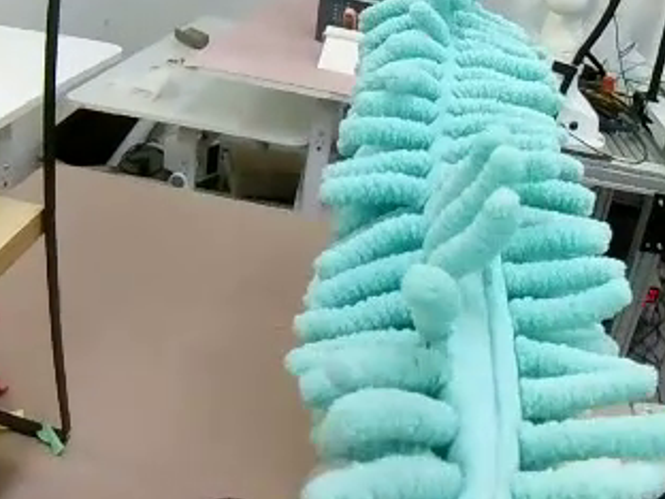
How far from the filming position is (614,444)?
10.5 centimetres

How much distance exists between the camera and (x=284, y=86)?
155.6cm

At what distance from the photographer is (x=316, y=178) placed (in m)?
1.747

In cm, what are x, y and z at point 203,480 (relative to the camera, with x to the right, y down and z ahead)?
(-8.0, 14.1, 45.5)

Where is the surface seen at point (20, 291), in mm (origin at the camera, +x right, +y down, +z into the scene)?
(-254, 37, 597)

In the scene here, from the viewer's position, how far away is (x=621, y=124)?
1.856 meters

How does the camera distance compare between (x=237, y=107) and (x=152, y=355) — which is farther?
(x=237, y=107)

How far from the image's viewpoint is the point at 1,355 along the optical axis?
0.521 metres

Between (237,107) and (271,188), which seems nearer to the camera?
(237,107)

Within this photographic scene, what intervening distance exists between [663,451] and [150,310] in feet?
1.770

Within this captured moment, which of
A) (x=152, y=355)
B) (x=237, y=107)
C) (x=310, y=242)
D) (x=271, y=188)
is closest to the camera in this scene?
(x=152, y=355)

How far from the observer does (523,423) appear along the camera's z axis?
10.9 cm

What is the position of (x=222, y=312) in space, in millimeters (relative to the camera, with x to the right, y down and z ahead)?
(-89, 51, 622)

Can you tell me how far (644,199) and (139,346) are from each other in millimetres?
1490

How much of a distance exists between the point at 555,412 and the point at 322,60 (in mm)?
1627

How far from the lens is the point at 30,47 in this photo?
123.1cm

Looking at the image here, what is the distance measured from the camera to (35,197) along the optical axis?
2.429ft

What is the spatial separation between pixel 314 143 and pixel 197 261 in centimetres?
107.3

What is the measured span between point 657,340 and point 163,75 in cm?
171.5

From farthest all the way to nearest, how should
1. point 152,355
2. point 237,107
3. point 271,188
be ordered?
point 271,188 → point 237,107 → point 152,355

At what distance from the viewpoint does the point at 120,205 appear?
0.756 meters

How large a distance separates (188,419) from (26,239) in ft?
0.607

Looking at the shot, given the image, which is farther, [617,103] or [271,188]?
[271,188]
